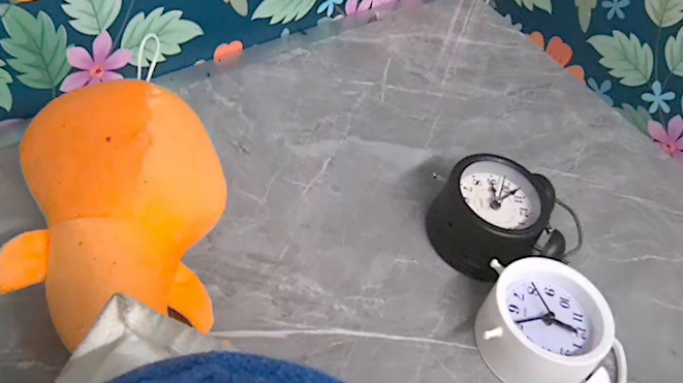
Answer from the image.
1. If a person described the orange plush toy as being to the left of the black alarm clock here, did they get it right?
Yes
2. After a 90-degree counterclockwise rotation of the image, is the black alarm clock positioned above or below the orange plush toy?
Above
